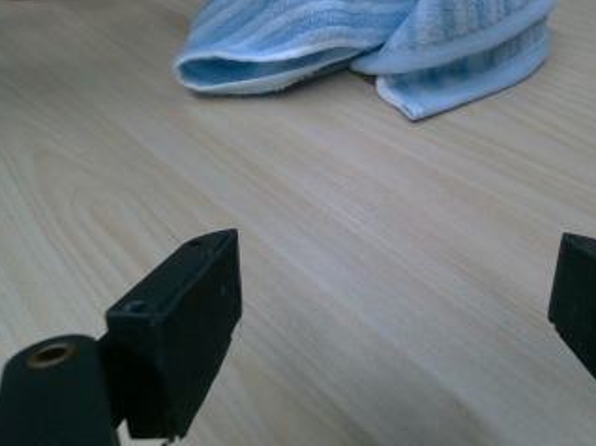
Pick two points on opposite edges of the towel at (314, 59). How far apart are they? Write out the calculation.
Real size ≈ 21.1 cm
Opposite edges: (175, 59), (544, 59)
Apparent size = 544 − 175 = 369 px
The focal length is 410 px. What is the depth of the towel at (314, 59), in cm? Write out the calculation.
Depth = focal length × real size ÷ apparent size = 410 × 21.1 ÷ 369 = 23.4 cm
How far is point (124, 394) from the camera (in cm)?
6.5
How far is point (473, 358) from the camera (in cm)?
13.7
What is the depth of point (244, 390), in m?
0.130
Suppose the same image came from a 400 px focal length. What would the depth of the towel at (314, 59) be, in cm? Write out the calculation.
Depth = focal length × real size ÷ apparent size = 400 × 21.1 ÷ 369 = 22.9 cm
